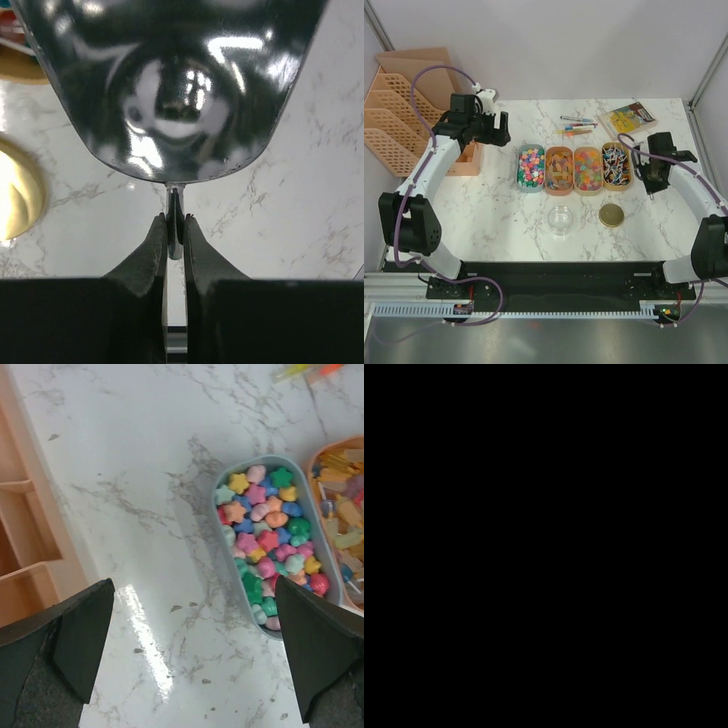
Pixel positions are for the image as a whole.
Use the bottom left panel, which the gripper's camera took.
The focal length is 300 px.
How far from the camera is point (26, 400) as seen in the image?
324mm

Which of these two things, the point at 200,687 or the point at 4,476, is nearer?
the point at 4,476

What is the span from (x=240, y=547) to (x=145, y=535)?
105mm

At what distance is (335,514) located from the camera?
0.326 m

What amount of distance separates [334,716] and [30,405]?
375 millimetres

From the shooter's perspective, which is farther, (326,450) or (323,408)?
(323,408)

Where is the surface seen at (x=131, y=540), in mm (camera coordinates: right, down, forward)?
(-55, -5, 332)

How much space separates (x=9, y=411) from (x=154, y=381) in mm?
152

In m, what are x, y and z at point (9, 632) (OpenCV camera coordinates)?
(-0.047, 0.024, 0.083)

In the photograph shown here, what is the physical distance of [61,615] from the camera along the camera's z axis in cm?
9.5

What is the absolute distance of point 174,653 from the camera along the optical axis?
1.100ft

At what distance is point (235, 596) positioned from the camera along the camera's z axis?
339 millimetres

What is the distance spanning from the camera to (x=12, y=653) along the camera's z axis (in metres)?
0.070

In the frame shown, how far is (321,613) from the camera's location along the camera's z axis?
9.2 cm

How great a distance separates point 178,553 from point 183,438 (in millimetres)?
131

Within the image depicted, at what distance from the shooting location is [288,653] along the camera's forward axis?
12.3 centimetres

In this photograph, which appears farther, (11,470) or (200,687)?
(200,687)

